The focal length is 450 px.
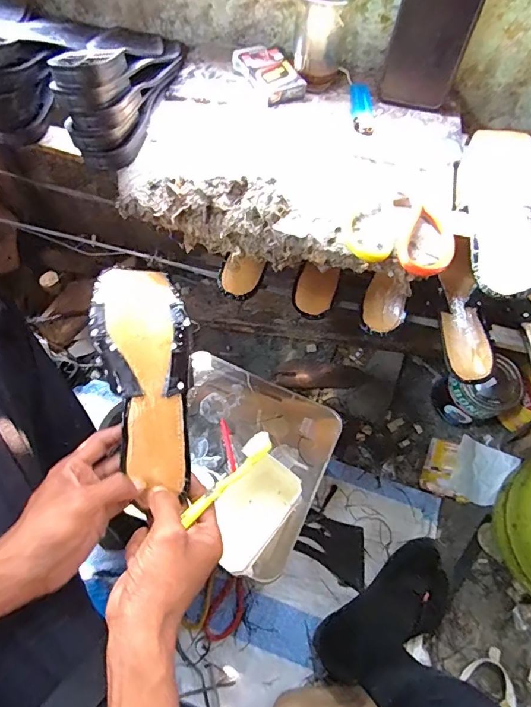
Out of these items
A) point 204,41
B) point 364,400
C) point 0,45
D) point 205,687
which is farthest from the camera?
point 364,400

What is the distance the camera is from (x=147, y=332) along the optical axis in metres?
0.43

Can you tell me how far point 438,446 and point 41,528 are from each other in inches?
27.89

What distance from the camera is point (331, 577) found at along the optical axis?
30.32 inches

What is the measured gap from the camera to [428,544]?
0.78 m

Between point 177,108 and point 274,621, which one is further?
point 274,621

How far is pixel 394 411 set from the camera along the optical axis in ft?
2.91

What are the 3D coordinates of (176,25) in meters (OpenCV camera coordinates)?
(-0.112, -0.413, 0.556)

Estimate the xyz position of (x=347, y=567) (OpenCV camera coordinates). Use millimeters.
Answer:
(138, 366, 776)

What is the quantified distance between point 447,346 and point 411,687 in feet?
1.34

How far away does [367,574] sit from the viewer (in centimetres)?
77.1

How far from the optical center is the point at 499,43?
50.3 cm

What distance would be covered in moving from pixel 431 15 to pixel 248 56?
0.20 meters

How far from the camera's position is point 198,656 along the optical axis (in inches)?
27.94

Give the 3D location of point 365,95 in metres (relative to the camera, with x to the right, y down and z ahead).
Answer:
(0.116, -0.302, 0.528)

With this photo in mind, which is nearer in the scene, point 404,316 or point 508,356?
point 404,316

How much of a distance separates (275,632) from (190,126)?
75.4 cm

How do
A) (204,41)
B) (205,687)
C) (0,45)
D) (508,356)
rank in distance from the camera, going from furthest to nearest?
(508,356) > (205,687) > (204,41) > (0,45)

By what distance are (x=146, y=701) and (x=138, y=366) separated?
10.08 inches

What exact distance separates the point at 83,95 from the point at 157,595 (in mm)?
431

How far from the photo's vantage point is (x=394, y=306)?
602 mm

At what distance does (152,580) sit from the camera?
323mm

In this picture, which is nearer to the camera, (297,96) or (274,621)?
(297,96)
